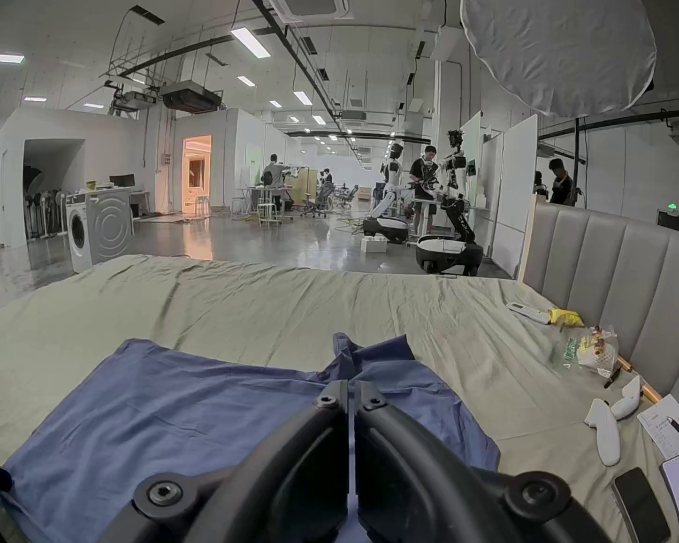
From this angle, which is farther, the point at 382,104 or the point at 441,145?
the point at 382,104

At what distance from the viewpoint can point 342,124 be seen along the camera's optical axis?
6972mm

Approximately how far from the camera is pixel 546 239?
790 millimetres

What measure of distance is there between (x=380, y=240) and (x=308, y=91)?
5.722m

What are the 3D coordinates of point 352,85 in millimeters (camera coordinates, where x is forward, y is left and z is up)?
(6528, -321, 5415)

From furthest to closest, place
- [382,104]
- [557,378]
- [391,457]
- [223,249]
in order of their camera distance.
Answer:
1. [382,104]
2. [223,249]
3. [557,378]
4. [391,457]

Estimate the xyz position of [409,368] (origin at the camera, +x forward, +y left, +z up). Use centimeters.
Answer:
(45.4, -12.6, -17.7)

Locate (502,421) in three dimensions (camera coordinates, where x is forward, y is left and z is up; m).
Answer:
(0.325, -0.254, -0.238)

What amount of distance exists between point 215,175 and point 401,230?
548.2 cm

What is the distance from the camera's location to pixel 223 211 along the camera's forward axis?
6697 mm

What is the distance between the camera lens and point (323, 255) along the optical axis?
133.02 inches

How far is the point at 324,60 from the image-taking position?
581.4 centimetres

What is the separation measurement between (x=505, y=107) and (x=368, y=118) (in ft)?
12.614

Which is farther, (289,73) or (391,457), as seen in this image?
(289,73)

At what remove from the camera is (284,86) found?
6.323 meters

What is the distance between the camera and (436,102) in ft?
16.466

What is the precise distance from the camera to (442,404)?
0.362 m

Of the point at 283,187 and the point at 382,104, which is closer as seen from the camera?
the point at 283,187

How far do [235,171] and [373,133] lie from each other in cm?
391.2

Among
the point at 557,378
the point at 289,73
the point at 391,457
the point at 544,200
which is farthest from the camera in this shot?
the point at 289,73

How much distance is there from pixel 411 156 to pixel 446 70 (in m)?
2.502

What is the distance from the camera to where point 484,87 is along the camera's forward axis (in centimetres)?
491.9

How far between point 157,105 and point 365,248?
23.384 ft
